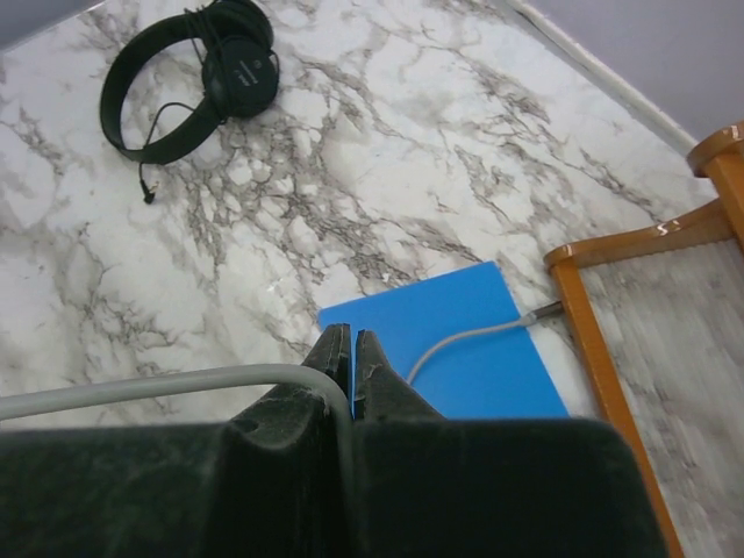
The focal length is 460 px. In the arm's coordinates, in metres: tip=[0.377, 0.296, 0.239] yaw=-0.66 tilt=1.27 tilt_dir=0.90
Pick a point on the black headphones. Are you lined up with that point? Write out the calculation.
Black headphones: at (241, 63)
Spot straight below the gripper: (365, 419)
Error right in the image ≈ -0.111 m
Error up in the image ≈ 0.310 m
Image right, in the arm's axes = (cos(yaw), sin(yaw)) = (cos(-0.66), sin(-0.66)) = (0.790, -0.613)
Image up, in the arm's axes = (-sin(yaw), cos(yaw)) = (0.613, 0.790)
Move = error right * image right + error up * image up = -0.111 * (0.790, -0.613) + 0.310 * (0.613, 0.790) = (0.102, 0.313) m
New position = tip + move = (0.377, 0.296) + (0.102, 0.313) = (0.479, 0.609) m
Length of the move = sqrt(0.102^2 + 0.313^2) = 0.329 m
Lined up (within 0.02 m)? 0.329 >= 0.02, so no
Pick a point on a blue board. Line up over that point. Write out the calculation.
Blue board: at (486, 377)
Spot straight below the gripper: (365, 419)
Error right in the image ≈ 0.096 m
Error up in the image ≈ 0.029 m
Image right, in the arm's axes = (cos(yaw), sin(yaw)) = (cos(-0.66), sin(-0.66)) = (0.790, -0.613)
Image up, in the arm's axes = (-sin(yaw), cos(yaw)) = (0.613, 0.790)
Move = error right * image right + error up * image up = 0.096 * (0.790, -0.613) + 0.029 * (0.613, 0.790) = (0.094, -0.036) m
New position = tip + move = (0.377, 0.296) + (0.094, -0.036) = (0.471, 0.260) m
Length of the move = sqrt(0.094^2 + (-0.036)^2) = 0.101 m
Lined up before the move (within 0.02 m)? 0.101 >= 0.02, so no
